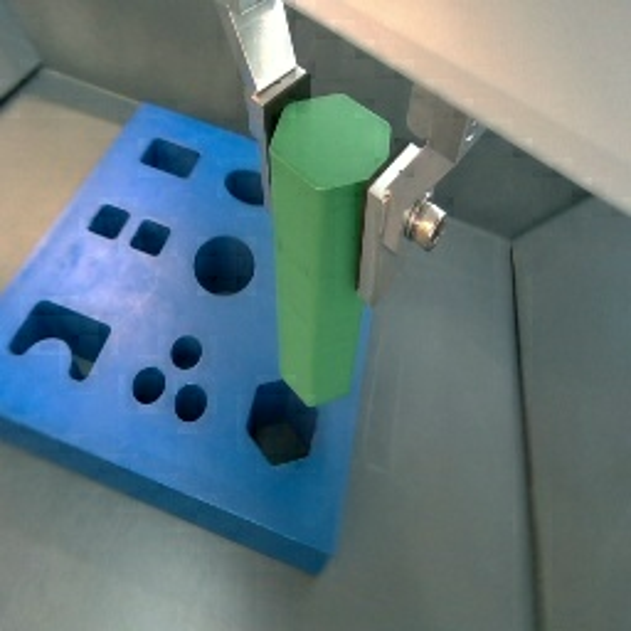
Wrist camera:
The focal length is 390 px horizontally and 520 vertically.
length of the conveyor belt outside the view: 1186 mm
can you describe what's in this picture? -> a metal gripper holds a green hexagonal peg over a blue board with variously shaped holes, inside a grey bin or enclosure.
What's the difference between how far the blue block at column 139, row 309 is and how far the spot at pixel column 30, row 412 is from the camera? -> Something like 3.9 centimetres.
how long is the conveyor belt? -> 1186 mm
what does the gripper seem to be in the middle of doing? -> it looks like it's putting a peg into a matching hole in a board, or taking it out.
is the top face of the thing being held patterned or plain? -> it's plain green with no obvious pattern.
